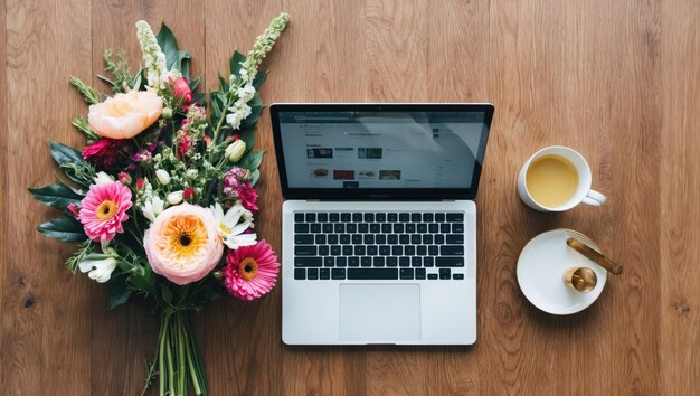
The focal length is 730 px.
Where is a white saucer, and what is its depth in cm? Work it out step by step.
Position in the image: (552, 270)
Edge pixels: (536, 236), (577, 311)
Size in the image = sqrt((577 - 536)**2 + (311 - 236)**2) = 85 px
True size ~ 13.3 cm
Distance from the camera = focal length * true size / size in the image = 730 * 13.3 / 85 = 114.2 cm
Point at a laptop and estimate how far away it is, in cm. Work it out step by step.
Position in the image: (378, 222)
Edge pixels: (374, 342), (385, 105)
Size in the image = sqrt((385 - 374)**2 + (342 - 105)**2) = 237 px
True size ~ 36.3 cm
Distance from the camera = focal length * true size / size in the image = 730 * 36.3 / 237 = 111.8 cm
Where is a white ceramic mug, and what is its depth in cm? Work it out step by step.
Position in the image: (580, 189)
Edge pixels: (519, 175), (604, 196)
Size in the image = sqrt((604 - 519)**2 + (196 - 175)**2) = 88 px
True size ~ 13.2 cm
Distance from the camera = focal length * true size / size in the image = 730 * 13.2 / 88 = 109.5 cm
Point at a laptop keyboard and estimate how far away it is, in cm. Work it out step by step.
Position in the image: (377, 245)
Edge pixels: (294, 245), (462, 245)
Size in the image = 462 - 294 = 168 px
True size ~ 25.7 cm
Distance from the camera = focal length * true size / size in the image = 730 * 25.7 / 168 = 111.7 cm
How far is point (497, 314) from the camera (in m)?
1.141
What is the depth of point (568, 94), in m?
1.158
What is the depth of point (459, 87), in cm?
115.3
